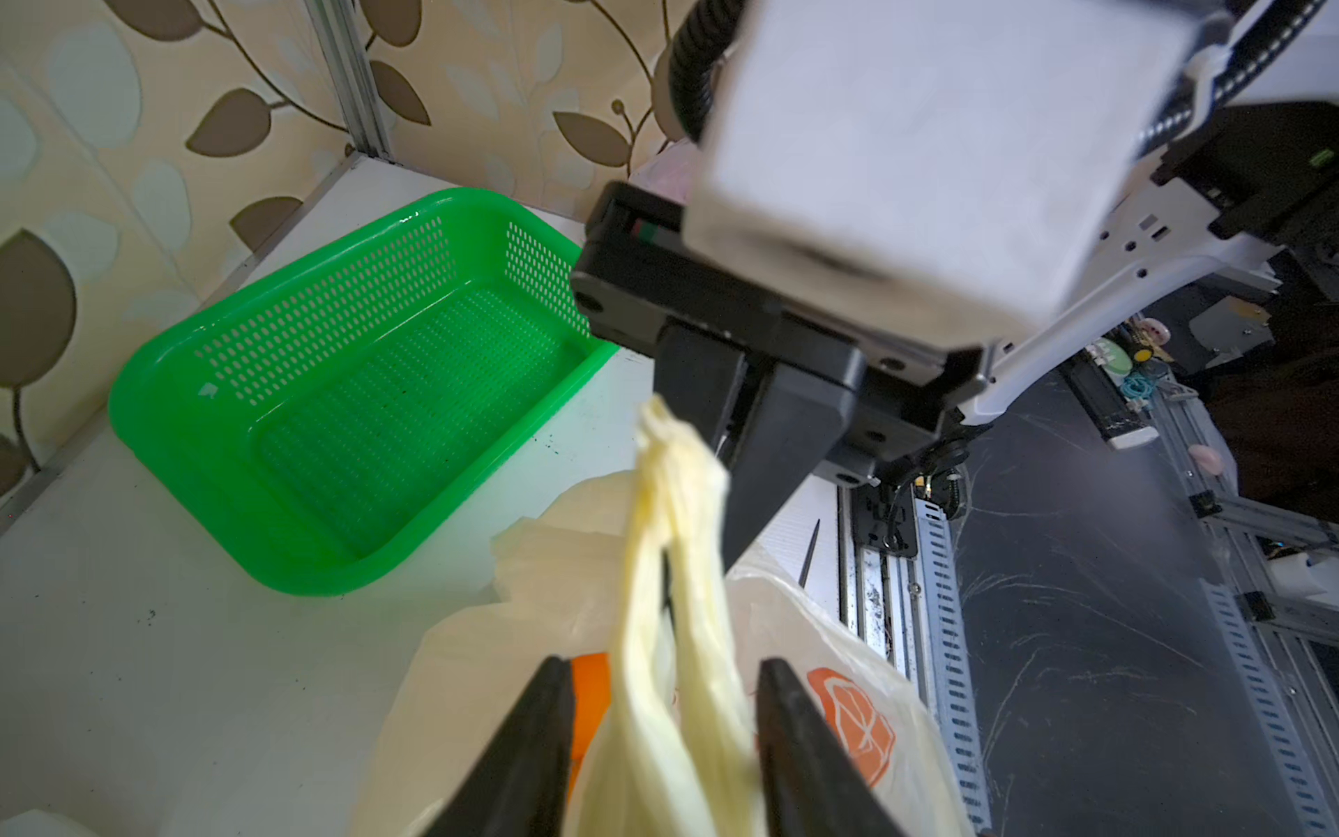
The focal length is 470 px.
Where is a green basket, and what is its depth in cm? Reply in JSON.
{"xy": [167, 464], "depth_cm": 33.1}
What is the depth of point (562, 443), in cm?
49.6
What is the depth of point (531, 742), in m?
0.071
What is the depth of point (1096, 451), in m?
0.637
